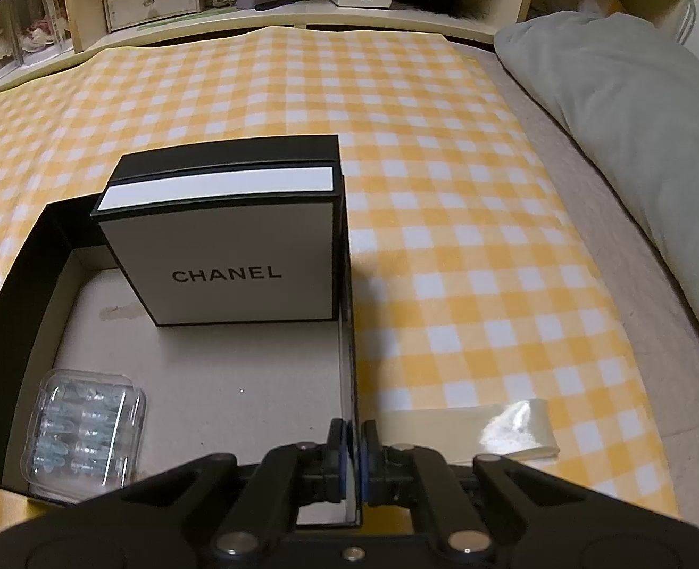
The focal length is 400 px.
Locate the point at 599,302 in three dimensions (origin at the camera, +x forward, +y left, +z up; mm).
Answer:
(245, -180, -9)

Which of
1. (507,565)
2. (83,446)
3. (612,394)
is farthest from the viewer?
(612,394)

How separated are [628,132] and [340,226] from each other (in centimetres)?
33.2

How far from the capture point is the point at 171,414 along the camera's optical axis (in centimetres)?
18.3

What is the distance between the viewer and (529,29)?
41.3cm

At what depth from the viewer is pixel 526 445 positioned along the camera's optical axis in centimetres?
18.0

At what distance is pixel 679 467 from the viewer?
173 mm

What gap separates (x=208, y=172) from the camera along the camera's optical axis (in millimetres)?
159

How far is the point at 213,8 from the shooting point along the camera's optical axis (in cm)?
51.7

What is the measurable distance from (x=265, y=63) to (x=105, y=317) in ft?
1.091

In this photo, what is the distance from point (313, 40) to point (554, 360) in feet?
1.531

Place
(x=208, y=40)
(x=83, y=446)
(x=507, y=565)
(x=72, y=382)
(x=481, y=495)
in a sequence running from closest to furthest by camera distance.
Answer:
(x=507, y=565), (x=481, y=495), (x=83, y=446), (x=72, y=382), (x=208, y=40)

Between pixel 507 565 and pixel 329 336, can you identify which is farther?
pixel 329 336

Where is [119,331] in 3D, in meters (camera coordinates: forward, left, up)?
(0.209, 0.139, -0.025)

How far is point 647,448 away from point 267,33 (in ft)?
1.929

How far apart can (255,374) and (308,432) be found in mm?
42

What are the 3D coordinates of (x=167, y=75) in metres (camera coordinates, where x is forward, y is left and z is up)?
(0.394, 0.217, 0.258)

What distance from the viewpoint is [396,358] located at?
0.212 m

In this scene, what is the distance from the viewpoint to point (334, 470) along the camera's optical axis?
9.0 cm

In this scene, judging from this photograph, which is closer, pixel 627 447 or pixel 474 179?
pixel 627 447

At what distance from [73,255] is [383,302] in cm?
21.1

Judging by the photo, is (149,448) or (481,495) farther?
(149,448)

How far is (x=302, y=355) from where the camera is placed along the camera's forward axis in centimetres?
20.8
